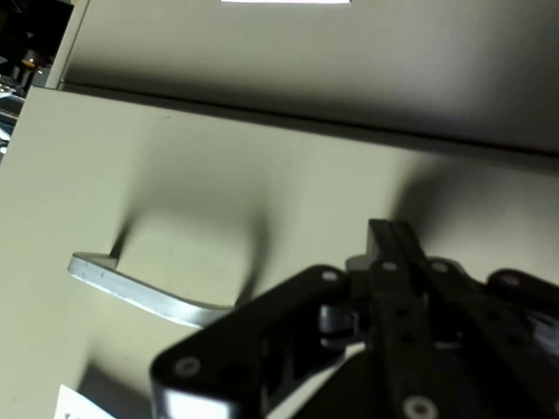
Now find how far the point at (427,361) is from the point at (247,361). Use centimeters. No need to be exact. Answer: 4 centimetres.
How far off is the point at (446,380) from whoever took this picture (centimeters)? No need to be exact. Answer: 7 centimetres.
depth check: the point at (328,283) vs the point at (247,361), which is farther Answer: The point at (328,283).
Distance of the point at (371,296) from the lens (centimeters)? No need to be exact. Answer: 11 centimetres.
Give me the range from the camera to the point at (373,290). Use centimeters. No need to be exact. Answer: 11 centimetres.
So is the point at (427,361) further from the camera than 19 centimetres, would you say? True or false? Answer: False.
